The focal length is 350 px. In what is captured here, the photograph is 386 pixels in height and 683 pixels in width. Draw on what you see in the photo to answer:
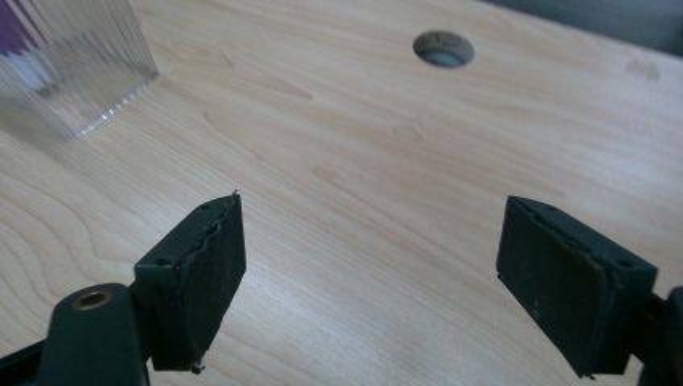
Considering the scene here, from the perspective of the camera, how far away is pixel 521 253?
3.40 inches

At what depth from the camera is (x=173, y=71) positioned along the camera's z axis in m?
0.267

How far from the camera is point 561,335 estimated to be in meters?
0.074

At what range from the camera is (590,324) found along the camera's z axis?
0.066 metres

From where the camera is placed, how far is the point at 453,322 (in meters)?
0.172

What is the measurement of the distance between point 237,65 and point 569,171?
0.247 m

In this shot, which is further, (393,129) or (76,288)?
(393,129)

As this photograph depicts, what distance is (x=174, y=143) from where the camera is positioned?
22.9cm

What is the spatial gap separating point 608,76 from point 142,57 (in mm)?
349

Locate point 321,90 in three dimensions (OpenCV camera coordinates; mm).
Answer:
(-14, -75, 258)

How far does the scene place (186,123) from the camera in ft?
0.783

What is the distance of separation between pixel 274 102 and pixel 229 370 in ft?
0.568

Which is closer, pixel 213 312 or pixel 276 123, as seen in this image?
pixel 213 312

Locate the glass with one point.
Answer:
(65, 73)

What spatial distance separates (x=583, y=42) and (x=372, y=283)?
0.922 ft

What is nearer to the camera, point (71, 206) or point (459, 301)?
point (459, 301)

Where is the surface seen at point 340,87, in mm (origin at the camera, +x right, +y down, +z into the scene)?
(0, -78, 259)

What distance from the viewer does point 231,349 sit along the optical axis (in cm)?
16.3
